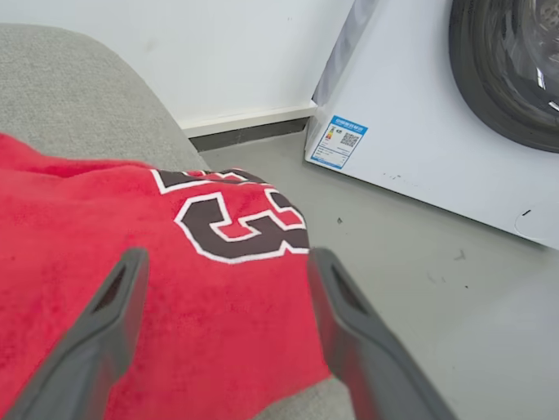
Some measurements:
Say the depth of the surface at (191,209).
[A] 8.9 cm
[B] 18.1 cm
B
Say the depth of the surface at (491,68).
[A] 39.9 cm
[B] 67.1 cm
B
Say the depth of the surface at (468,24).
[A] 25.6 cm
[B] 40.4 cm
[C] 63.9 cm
C
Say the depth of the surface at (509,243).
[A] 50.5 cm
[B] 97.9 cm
B
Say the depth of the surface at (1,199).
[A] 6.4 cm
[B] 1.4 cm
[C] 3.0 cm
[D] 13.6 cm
D
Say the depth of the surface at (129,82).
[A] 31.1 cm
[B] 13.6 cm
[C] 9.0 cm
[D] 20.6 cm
A
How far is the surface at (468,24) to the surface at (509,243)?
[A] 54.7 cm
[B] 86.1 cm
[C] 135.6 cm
A
